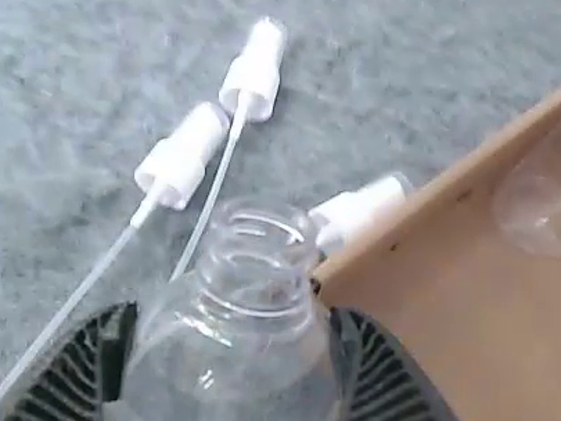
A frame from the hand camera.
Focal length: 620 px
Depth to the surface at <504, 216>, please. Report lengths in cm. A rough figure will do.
31 cm.

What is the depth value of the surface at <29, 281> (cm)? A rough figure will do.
24 cm.

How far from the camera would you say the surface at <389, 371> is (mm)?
109 mm.

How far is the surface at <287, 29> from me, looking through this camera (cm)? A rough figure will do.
34 cm.

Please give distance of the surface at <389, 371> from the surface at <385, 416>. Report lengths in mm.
13 mm.

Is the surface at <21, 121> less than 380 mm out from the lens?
Yes.

